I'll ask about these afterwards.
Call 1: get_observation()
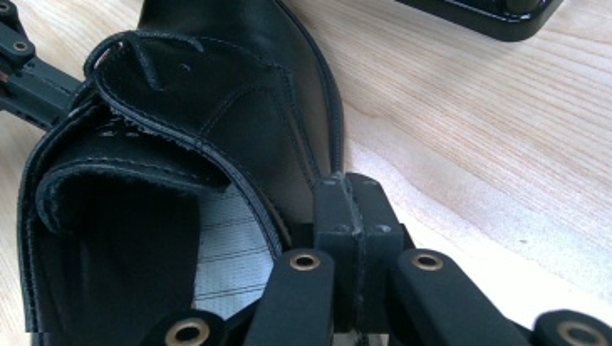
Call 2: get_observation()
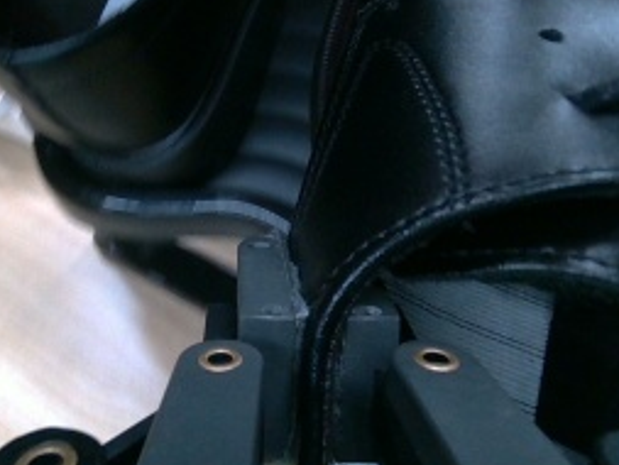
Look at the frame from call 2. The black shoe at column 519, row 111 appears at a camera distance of 3.3 inches.
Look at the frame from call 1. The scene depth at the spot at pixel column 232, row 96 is 4.5 inches.
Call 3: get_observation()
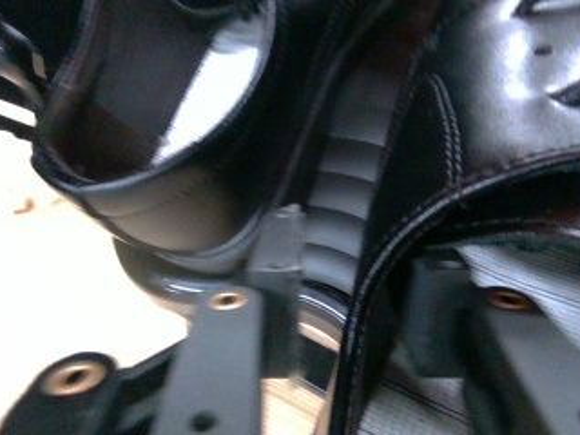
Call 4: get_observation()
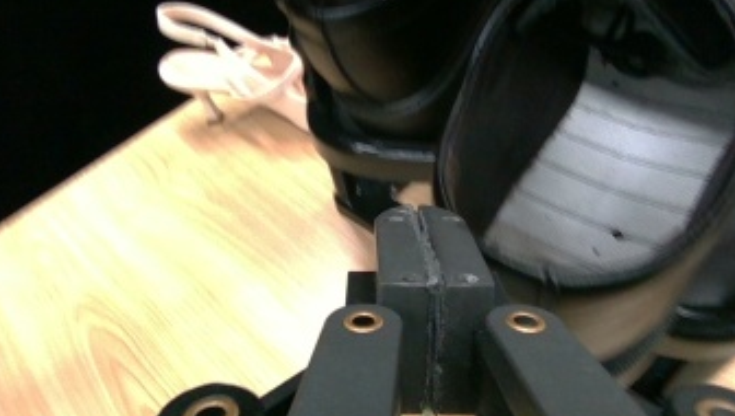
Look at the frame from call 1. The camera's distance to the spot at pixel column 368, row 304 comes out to 3.2 inches.
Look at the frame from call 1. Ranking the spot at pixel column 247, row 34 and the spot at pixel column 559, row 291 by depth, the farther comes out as the spot at pixel column 247, row 34.
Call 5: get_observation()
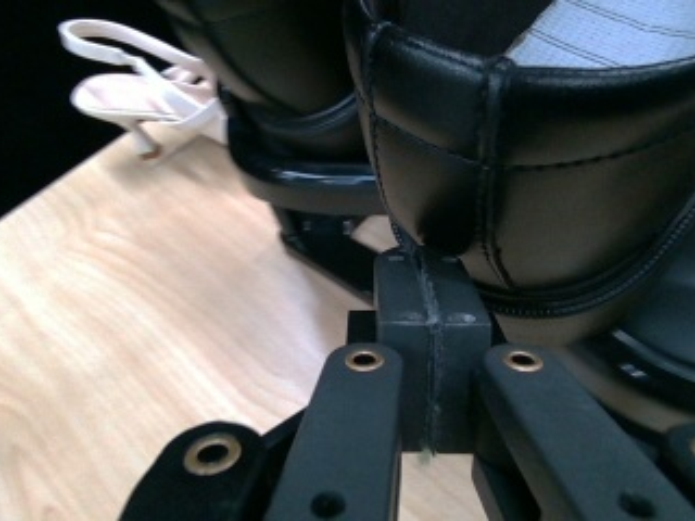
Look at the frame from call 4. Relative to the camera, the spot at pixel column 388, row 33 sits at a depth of 8.0 inches.
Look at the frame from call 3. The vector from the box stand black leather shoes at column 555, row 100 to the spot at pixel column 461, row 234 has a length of 1.2 inches.
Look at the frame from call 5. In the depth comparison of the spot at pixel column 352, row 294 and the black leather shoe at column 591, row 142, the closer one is the black leather shoe at column 591, row 142.
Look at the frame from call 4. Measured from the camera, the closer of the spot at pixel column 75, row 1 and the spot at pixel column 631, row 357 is the spot at pixel column 631, row 357.
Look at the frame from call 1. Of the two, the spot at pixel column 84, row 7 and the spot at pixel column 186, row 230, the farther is the spot at pixel column 84, row 7.
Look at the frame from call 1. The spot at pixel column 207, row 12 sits 6.9 inches from the camera.
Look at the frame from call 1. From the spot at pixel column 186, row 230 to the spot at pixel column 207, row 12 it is 4.2 inches.
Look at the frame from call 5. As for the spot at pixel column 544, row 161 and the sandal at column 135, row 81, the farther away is the sandal at column 135, row 81.
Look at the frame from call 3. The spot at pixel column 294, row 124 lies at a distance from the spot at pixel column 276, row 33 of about 1.9 inches.
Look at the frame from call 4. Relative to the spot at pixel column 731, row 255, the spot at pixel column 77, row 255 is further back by 9.3 inches.
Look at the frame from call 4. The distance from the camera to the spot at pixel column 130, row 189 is 17.4 inches.
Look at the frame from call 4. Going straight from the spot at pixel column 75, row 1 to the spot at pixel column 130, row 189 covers 15.4 inches.
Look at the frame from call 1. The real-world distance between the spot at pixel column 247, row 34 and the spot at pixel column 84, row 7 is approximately 9.5 inches.
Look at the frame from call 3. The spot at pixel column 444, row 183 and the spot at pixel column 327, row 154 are 5.0 inches apart.
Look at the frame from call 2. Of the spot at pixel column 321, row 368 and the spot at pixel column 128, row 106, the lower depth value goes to the spot at pixel column 321, row 368.
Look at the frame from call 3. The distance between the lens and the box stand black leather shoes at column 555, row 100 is 2.8 inches.
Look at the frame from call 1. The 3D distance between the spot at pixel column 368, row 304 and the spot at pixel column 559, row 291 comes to 3.8 inches.
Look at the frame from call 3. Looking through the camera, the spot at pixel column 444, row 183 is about 2.8 inches away.
